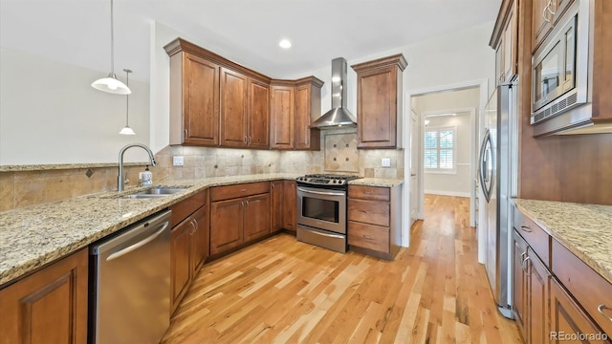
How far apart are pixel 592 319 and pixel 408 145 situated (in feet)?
8.44

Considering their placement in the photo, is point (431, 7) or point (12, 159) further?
point (12, 159)

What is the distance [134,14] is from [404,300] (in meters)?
3.79

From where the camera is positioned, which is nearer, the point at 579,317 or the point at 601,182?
the point at 579,317

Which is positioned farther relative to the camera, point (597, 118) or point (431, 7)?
point (431, 7)

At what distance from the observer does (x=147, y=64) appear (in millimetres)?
3779

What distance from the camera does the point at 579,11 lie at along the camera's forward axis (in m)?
1.10

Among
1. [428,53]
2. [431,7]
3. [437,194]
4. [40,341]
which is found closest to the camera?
[40,341]

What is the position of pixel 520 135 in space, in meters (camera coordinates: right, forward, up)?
(1.47, 1.63, 0.25)

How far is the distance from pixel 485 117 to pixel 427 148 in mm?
5469

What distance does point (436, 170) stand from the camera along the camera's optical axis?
7.34 meters

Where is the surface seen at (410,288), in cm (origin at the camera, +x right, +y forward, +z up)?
(95, 215, -105)

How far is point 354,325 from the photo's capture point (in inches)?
65.7

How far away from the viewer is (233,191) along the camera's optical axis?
2.80 meters

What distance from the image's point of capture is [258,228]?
3.15m

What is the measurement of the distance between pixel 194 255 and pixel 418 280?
2097mm

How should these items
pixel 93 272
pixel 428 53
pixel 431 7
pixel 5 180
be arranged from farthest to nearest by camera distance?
pixel 428 53 → pixel 431 7 → pixel 5 180 → pixel 93 272

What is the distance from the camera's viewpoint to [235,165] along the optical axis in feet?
12.0

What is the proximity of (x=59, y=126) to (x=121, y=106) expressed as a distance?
965 mm

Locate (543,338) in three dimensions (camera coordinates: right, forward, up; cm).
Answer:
(107, 107, -75)

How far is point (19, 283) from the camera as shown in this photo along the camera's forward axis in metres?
0.65

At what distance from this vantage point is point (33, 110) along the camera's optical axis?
11.1ft

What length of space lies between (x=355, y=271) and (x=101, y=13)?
375 centimetres
